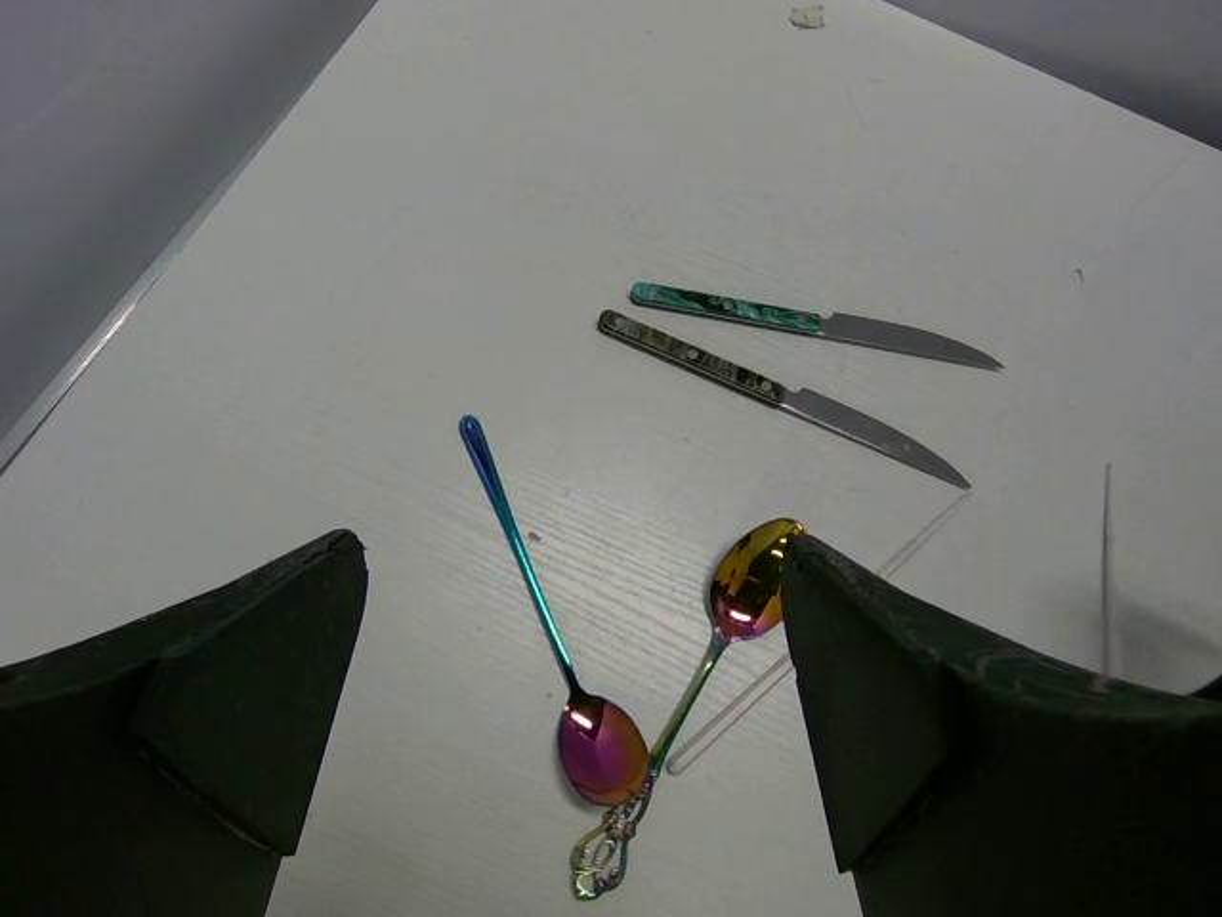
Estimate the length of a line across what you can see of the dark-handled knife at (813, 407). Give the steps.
Real size ≈ 22.5 cm
Endpoints: (600, 315), (954, 468)
Apparent size = sqrt((954 - 600)^2 + (468 - 315)^2) = 386 px
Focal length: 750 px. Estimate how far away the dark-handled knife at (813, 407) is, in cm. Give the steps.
Distance = focal length * real size / apparent size = 750 * 22.5 / 386 = 43.7 cm
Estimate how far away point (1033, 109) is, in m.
0.540
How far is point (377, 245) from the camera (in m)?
0.436
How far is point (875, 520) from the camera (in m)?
0.419
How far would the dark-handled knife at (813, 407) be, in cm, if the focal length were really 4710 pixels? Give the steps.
Distance = focal length * real size / apparent size = 4710 * 22.5 / 386 = 274.5 cm
